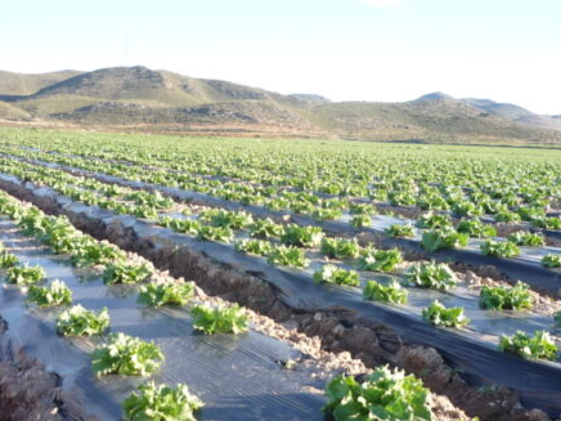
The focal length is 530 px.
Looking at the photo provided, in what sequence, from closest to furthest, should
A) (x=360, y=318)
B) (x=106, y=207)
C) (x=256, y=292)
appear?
1. (x=360, y=318)
2. (x=256, y=292)
3. (x=106, y=207)

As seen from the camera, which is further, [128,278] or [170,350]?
[128,278]

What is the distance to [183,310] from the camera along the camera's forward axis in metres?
8.45

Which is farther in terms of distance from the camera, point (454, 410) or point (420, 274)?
point (420, 274)

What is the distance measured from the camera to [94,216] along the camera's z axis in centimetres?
1703

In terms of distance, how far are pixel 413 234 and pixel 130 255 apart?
24.5 ft

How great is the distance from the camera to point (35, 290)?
28.4 feet

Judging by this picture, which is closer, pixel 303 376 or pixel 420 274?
pixel 303 376

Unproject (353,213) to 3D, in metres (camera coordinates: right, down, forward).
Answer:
(2.53, 0.08, 18.68)

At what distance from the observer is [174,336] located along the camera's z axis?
7527 millimetres

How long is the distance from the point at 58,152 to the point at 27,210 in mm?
29564

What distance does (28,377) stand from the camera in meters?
6.72

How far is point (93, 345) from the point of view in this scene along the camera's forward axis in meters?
7.22

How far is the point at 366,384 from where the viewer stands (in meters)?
5.47

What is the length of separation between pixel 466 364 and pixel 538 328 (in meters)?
1.59

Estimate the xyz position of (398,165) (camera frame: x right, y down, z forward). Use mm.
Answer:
(8902, -3418, 40441)

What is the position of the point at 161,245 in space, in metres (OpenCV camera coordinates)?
(-3.08, 0.90, 13.85)

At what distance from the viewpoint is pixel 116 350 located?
20.7 ft

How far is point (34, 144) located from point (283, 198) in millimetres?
39523

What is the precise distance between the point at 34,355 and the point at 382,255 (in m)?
6.69

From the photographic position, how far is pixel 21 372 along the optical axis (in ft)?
22.8

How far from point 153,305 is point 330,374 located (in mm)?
3435

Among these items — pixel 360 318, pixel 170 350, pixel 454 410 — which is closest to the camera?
pixel 454 410
